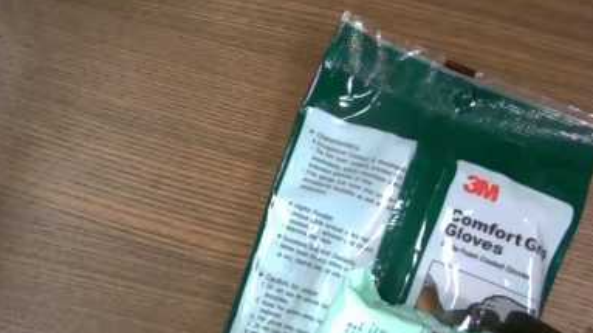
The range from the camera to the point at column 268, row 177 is 240 millimetres.
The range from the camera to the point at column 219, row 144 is 238 millimetres.
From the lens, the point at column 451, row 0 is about 262 millimetres away.
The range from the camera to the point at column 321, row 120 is 235 millimetres.
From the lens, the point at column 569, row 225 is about 248 millimetres away.
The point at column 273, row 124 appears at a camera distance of 243 millimetres.
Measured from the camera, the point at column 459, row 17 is 262 millimetres away.
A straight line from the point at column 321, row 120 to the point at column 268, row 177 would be 36 millimetres long.
